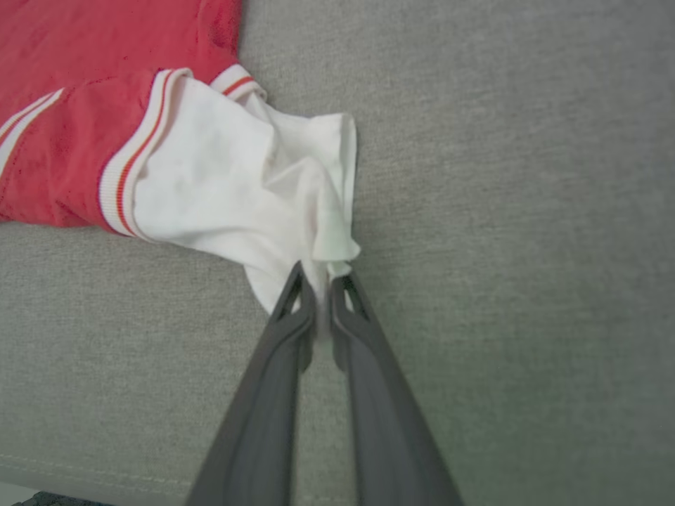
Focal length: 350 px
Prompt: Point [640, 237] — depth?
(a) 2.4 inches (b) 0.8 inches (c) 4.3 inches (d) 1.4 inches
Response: c

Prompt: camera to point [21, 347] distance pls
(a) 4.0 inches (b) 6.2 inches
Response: b

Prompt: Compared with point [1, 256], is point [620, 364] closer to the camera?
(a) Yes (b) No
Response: a

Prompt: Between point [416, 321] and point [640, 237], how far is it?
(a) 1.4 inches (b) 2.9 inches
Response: b

